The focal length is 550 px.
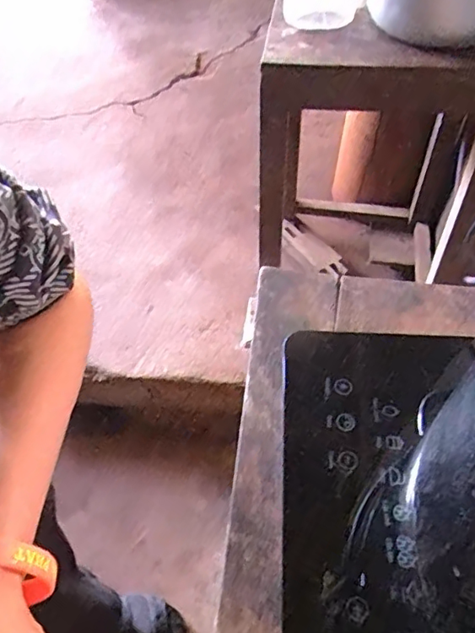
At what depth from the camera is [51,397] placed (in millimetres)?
324

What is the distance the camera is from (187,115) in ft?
5.72

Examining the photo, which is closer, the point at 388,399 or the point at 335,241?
the point at 388,399

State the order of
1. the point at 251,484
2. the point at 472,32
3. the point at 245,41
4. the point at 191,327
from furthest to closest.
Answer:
the point at 245,41 → the point at 191,327 → the point at 472,32 → the point at 251,484

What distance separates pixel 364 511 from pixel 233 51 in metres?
1.91

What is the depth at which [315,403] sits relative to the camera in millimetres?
379

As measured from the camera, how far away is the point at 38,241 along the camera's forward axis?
0.31 m

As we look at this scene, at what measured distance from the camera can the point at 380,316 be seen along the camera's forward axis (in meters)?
0.50

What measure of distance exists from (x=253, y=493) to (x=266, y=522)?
0.069 feet

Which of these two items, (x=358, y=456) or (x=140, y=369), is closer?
(x=358, y=456)

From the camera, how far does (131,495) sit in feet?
4.04

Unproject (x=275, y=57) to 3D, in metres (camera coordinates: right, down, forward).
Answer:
(0.050, -0.345, 0.725)

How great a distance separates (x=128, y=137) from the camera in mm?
1712

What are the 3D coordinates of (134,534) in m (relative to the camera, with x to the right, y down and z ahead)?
(-0.229, 0.483, 1.206)

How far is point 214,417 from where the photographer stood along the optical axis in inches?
46.65

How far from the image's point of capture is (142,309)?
4.373ft

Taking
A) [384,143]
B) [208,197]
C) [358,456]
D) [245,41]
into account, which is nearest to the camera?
[358,456]

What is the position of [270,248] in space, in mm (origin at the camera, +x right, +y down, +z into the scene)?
(58, -121, 975)

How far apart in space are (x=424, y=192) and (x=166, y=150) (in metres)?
0.82

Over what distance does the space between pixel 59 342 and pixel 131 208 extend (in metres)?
1.27

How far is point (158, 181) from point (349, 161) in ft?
1.86

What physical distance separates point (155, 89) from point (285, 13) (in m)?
1.15

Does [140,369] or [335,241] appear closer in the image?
[140,369]
